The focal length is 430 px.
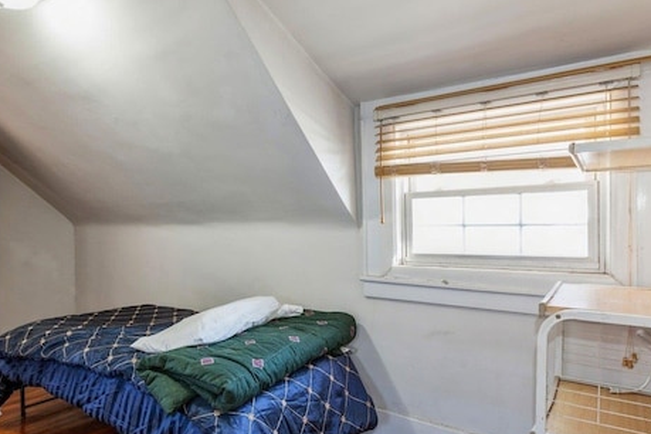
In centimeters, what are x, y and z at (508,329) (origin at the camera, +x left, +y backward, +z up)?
(-78, -194, -49)

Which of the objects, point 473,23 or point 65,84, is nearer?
point 473,23

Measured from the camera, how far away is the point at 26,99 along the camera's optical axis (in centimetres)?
241

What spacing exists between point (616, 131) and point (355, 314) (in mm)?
1380

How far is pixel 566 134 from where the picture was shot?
1.82 metres

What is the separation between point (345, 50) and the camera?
1850mm

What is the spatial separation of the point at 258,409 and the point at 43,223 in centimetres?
321

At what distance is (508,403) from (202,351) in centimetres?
134

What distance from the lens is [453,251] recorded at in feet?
7.08

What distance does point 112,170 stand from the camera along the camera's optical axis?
109 inches

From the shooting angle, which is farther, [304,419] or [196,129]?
[196,129]

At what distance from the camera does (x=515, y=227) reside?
2.01 metres

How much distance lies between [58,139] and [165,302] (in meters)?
1.37

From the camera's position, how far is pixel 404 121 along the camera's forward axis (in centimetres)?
216

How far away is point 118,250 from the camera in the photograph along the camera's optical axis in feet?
11.5

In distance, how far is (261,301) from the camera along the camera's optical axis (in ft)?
7.10

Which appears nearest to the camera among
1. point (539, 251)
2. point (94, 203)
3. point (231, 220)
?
point (539, 251)

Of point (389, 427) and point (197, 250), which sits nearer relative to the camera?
point (389, 427)

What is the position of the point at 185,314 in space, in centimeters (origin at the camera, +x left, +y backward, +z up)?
(91, -266, -63)

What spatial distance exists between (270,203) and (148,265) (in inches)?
57.8

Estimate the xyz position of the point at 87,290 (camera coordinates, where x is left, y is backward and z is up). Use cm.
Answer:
(221, -374, -68)

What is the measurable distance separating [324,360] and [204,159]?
124 centimetres

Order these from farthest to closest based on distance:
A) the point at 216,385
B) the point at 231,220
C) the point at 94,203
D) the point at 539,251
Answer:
1. the point at 94,203
2. the point at 231,220
3. the point at 539,251
4. the point at 216,385
